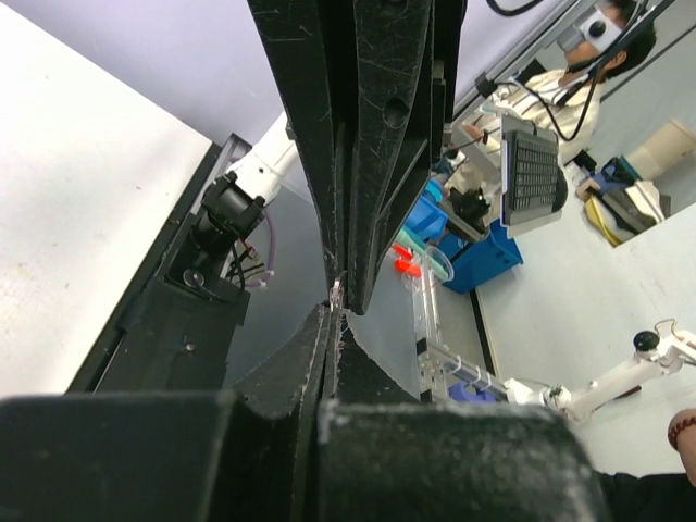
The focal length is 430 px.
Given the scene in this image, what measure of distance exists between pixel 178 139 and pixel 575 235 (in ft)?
8.39

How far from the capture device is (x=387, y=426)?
0.03 metres

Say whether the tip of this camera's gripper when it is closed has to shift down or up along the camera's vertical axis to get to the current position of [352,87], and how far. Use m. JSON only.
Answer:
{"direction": "up", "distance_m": 0.081}

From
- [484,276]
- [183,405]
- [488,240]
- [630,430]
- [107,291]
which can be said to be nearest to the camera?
[183,405]

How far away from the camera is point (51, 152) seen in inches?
22.56

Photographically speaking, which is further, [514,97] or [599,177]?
[599,177]

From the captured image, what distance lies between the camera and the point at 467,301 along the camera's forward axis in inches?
120.18

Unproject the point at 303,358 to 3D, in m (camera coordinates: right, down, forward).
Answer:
(-0.009, 0.021, 0.097)

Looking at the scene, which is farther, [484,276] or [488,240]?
[484,276]

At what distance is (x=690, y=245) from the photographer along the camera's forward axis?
2084mm

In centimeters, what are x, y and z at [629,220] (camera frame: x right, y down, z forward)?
(162.2, -26.1, 242.0)

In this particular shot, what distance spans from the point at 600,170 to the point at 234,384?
3.02m

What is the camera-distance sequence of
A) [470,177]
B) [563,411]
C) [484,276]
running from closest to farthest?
[563,411] < [470,177] < [484,276]

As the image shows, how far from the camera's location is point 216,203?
56.6cm

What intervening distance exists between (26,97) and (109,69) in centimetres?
21.4

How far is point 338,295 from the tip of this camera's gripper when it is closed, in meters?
0.02

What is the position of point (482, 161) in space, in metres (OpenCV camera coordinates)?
(0.274, -0.210, 0.856)

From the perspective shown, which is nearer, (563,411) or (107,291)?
(107,291)

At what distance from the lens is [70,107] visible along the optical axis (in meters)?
0.64

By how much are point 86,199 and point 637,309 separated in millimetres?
2426

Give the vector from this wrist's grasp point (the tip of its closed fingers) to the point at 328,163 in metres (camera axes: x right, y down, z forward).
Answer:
(-0.001, -0.054, 0.006)

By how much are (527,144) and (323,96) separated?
2.135 feet

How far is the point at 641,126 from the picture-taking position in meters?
3.00

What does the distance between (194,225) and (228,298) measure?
4.81 inches

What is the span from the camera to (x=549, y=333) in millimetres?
2463

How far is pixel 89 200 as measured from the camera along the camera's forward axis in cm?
57.2

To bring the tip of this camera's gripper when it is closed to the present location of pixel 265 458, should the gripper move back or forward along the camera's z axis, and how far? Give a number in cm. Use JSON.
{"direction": "back", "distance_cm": 10.0}
